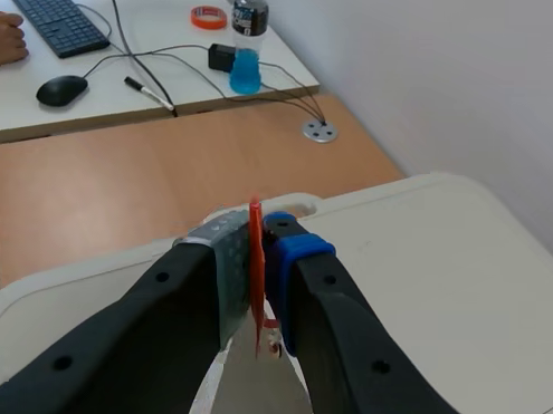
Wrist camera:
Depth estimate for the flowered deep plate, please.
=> not visible
By how much does the camera's distance to the spot at pixel x=91, y=58 exceed its distance to the spot at pixel x=524, y=234?
=> around 50.2 cm
i need the depth for the spot at pixel x=79, y=297
=> around 36.2 cm
Where in the image do you see the black keyboard, and how far from the camera (in centimetres)?
=> x=55, y=11, 106.2 cm
